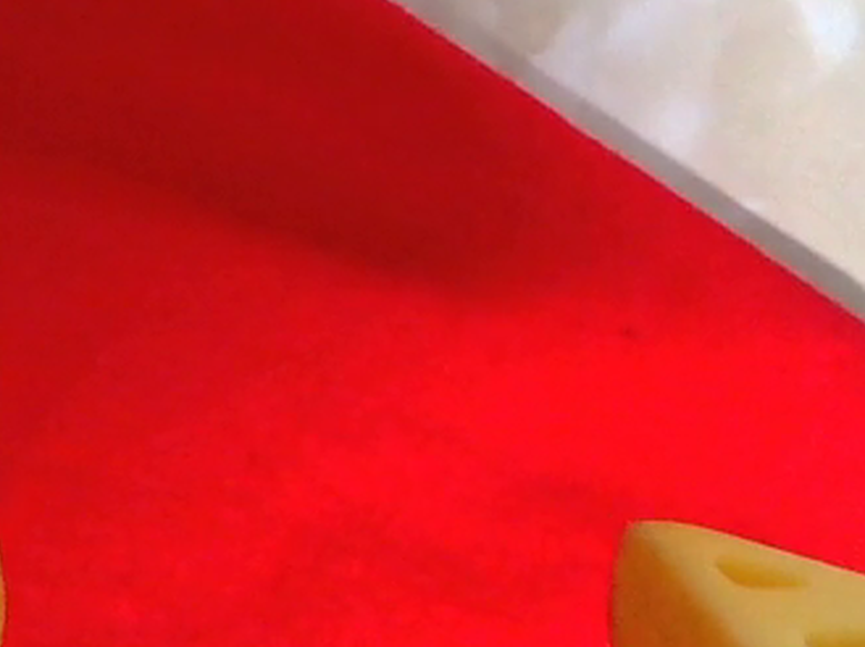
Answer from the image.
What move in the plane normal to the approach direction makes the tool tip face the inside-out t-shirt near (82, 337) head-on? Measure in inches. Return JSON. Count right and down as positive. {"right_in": -0.9, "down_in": -0.4}
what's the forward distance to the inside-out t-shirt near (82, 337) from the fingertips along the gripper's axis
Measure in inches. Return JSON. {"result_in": 0.8}
